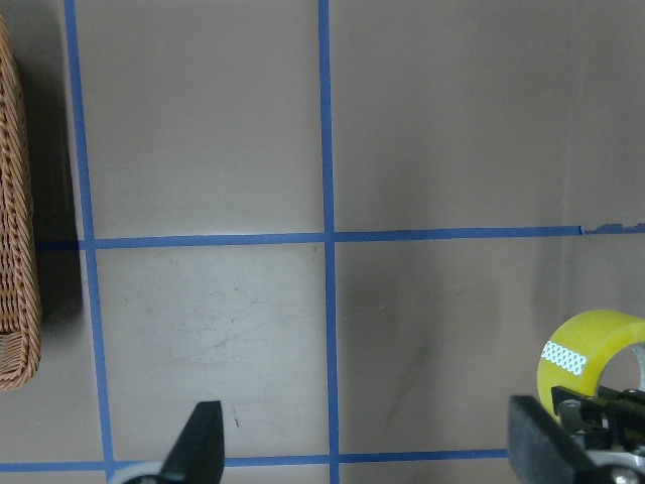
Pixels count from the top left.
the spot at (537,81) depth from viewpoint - 45.2 cm.
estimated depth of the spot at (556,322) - 48.3 cm.
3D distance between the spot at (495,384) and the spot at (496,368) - 1.8 cm.
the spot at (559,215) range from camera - 46.9 cm.
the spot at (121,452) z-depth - 49.6 cm.
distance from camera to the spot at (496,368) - 48.9 cm.
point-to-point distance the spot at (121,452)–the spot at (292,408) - 19.0 cm.
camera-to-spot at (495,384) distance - 49.1 cm.
